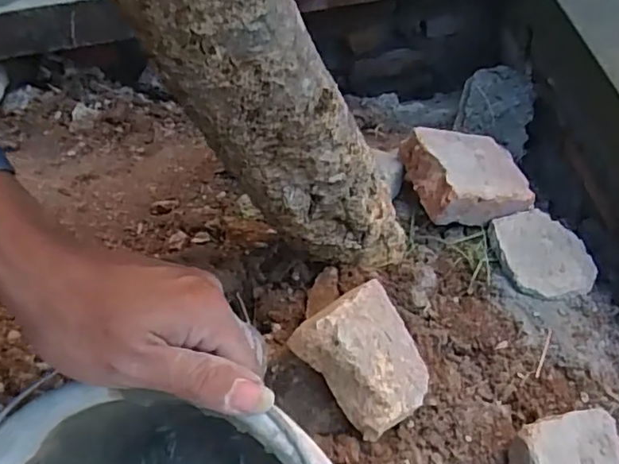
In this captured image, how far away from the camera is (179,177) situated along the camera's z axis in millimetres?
747

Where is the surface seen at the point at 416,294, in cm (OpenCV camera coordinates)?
(10.6, 6.2, 57.0)

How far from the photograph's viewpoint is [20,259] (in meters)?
0.263

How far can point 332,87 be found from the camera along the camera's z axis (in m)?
0.397

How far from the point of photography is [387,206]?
547 millimetres

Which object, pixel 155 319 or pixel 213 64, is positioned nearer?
pixel 155 319

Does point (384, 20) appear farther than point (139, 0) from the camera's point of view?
Yes

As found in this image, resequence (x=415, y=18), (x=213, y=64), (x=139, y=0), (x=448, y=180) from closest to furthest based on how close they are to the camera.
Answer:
(x=139, y=0), (x=213, y=64), (x=448, y=180), (x=415, y=18)

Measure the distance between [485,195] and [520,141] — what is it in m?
0.248

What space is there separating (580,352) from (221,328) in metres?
0.433

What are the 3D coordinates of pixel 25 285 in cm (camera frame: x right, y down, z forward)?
(-12.3, 2.3, 25.8)

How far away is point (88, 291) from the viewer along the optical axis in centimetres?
26.2

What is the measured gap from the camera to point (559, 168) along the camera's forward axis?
2.623 feet

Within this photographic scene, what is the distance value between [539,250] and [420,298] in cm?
15.5

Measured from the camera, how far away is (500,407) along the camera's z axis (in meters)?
0.521

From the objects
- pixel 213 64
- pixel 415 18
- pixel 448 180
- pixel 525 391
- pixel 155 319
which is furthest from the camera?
pixel 415 18

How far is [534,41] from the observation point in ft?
2.605

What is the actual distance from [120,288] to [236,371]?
64 mm

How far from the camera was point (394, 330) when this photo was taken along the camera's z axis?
478mm

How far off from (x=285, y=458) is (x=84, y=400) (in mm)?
103

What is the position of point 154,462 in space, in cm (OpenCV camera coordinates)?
(-10.9, 16.2, 41.6)

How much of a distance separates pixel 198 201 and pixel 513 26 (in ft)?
1.697

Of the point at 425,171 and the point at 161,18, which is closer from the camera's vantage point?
the point at 161,18
